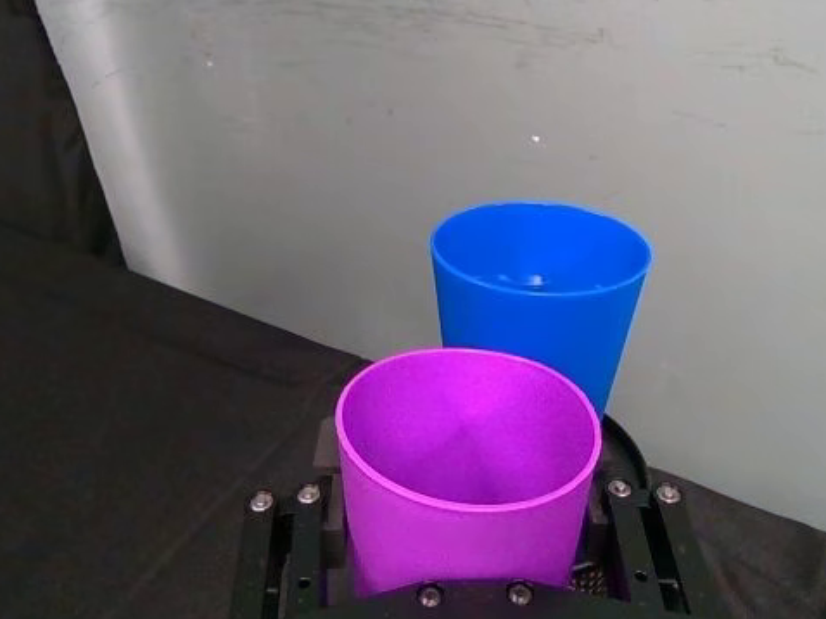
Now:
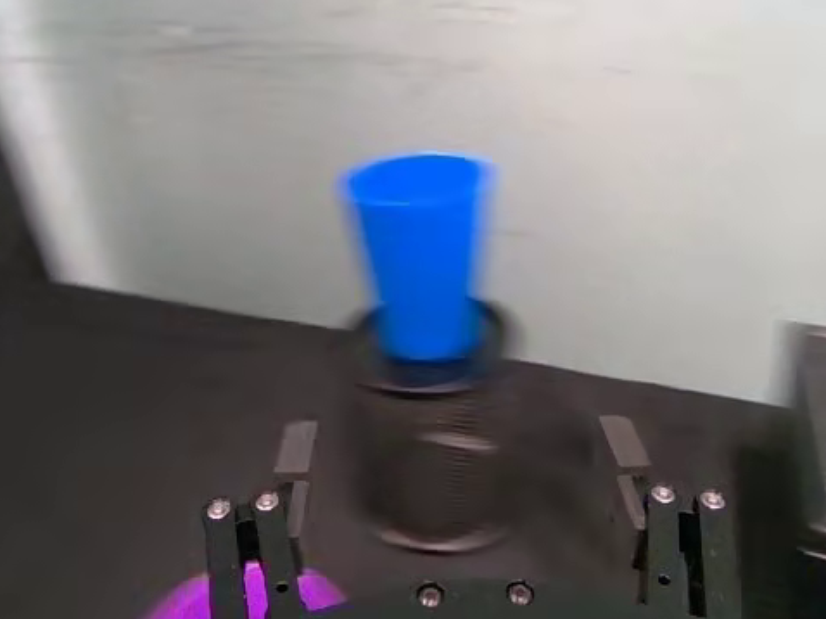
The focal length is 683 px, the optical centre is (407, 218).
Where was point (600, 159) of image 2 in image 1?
[746, 172]
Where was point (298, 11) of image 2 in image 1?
out of view
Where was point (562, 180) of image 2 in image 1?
[692, 190]
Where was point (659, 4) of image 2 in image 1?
out of view
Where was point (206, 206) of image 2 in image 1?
[272, 165]
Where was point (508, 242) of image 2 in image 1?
hidden
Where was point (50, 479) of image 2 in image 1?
[30, 543]
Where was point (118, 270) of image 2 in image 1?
[178, 218]
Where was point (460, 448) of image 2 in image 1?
out of view
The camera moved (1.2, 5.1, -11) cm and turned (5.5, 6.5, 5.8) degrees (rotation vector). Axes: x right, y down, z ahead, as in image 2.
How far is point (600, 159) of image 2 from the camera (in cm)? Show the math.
Same point in image 1: (746, 172)
Lens distortion: small
Without the rotation = (746, 172) rotated by (-5.5, -6.5, -5.8) degrees = (650, 210)
Shift in y = 210 − 159 = 51 px
Pixels from centre = 210 − 218 = -8 px
Depth = (focal length × move down − pixels from centre × move ahead) ÷ shift = (683 × 5.1 − (-8) × (-11)) ÷ 51 = (3483.3 − 88) ÷ 51 = 3395.3 ÷ 51 = 66.6 cm
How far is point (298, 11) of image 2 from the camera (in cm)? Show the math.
Same point in image 1: out of view, so can't triangulate
Depth ≈ 73.7 cm
